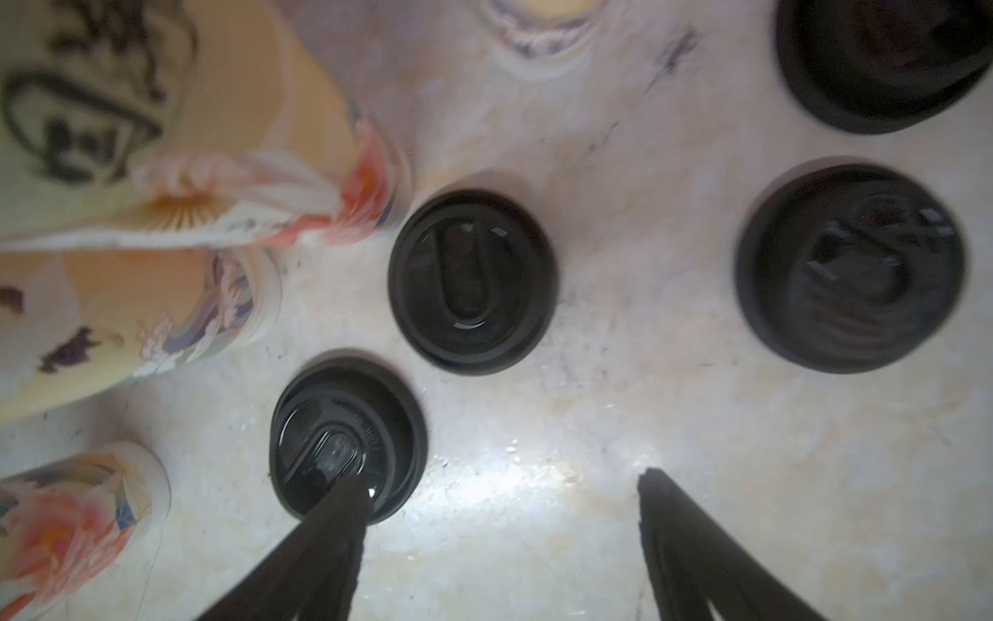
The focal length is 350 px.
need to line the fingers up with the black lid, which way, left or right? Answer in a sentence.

The black lid is positioned to the gripper's left.

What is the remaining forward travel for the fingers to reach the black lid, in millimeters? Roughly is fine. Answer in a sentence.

Along the gripper's pointing direction, the black lid lies ahead of the fingertips by 71 mm.

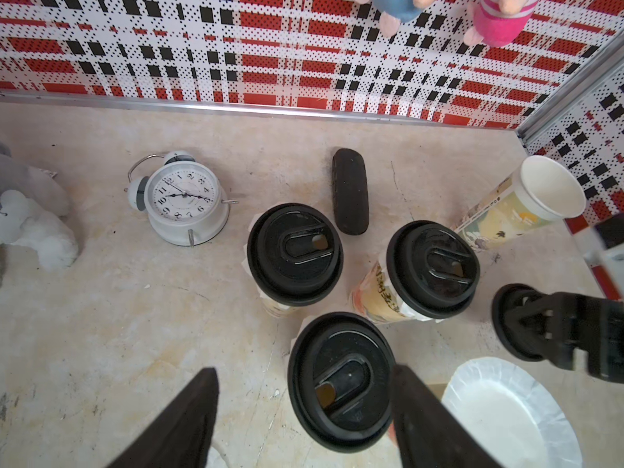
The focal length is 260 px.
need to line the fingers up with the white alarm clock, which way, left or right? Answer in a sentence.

The white alarm clock is positioned to the gripper's left.

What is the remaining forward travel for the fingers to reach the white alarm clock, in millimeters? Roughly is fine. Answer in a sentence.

Along the gripper's pointing direction, the white alarm clock lies ahead of the fingertips by 298 mm.

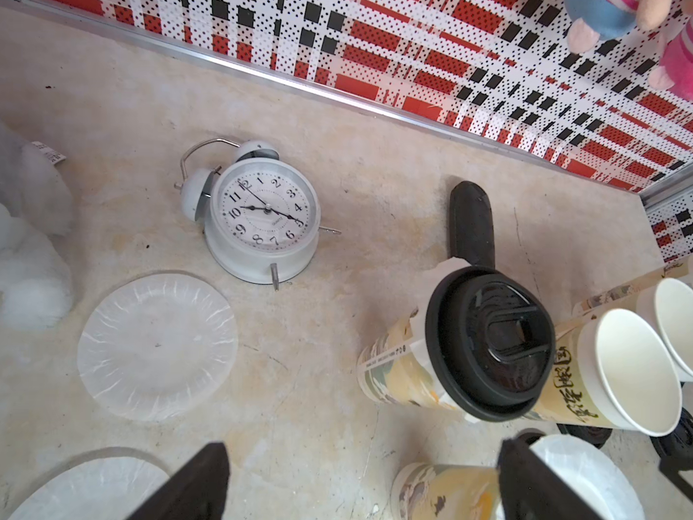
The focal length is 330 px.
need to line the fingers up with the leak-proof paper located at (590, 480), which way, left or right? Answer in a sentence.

The leak-proof paper located at (590, 480) is positioned to the gripper's right.

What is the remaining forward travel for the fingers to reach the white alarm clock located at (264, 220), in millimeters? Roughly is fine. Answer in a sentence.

Along the gripper's pointing direction, the white alarm clock located at (264, 220) lies ahead of the fingertips by 247 mm.

